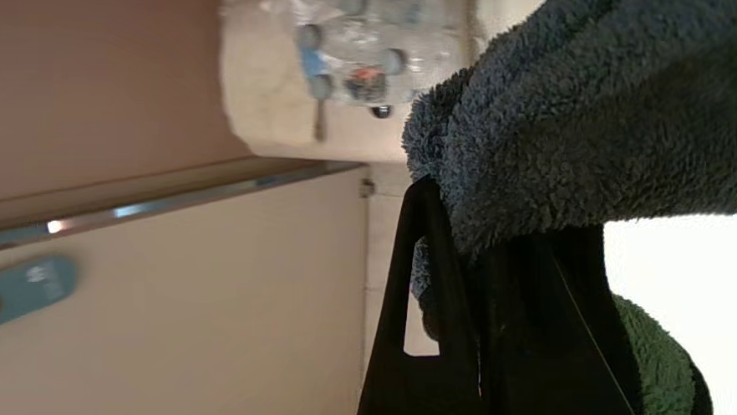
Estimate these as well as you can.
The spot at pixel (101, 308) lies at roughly 36 in from the camera.
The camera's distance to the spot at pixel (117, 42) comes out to 37 in.
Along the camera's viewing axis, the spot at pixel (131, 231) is 37 in out.
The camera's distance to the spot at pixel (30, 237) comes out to 33 in.
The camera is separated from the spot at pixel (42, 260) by 33 in.
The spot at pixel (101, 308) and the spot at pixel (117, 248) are 4 in apart.
